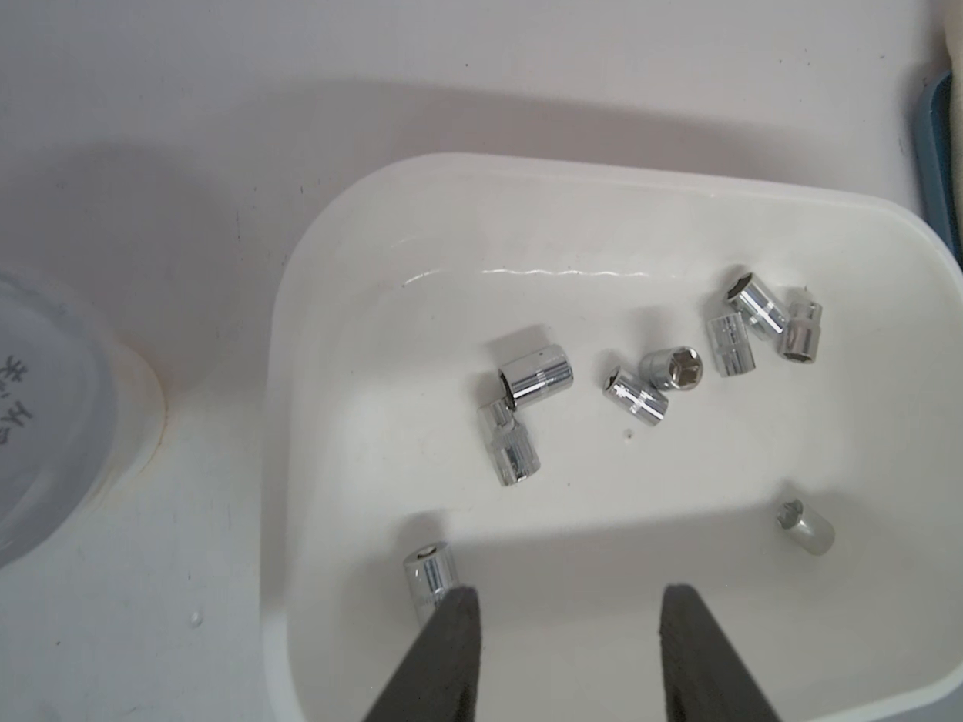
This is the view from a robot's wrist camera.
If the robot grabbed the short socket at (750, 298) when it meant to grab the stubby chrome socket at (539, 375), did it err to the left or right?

right

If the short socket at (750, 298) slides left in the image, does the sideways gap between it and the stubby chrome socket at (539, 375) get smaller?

yes

